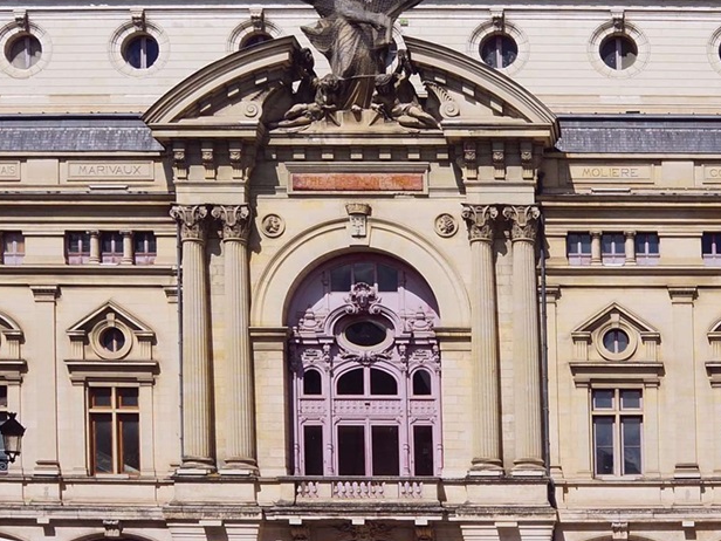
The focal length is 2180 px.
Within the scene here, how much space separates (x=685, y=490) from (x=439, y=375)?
6588 millimetres

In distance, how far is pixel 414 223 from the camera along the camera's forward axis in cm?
5378

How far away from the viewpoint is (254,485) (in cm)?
5163

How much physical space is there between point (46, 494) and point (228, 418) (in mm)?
4701

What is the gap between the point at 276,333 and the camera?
53.0 meters

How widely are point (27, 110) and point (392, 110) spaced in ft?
38.2

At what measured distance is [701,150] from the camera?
2152 inches

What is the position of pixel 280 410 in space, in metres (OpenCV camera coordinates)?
(-1.94, 3.39, 52.90)

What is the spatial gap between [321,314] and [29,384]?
7315 millimetres

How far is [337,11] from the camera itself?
54284mm

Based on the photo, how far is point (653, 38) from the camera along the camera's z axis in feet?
199

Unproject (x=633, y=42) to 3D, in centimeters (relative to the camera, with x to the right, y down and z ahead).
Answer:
(764, -636, 6070)

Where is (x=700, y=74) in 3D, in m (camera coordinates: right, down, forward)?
(9.45, -5.45, 60.34)

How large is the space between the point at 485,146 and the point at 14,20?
49.1 feet

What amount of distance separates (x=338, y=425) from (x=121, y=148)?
889 centimetres

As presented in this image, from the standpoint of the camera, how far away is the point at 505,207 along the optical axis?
5330 cm

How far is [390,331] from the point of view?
5400cm

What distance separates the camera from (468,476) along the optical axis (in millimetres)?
51686
